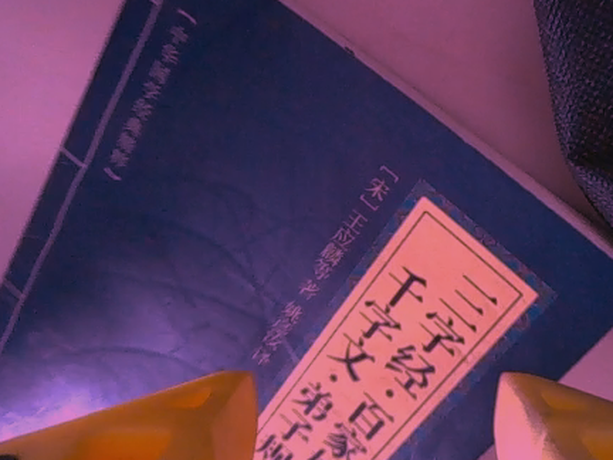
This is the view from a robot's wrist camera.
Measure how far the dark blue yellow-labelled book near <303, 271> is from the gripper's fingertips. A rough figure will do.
4cm
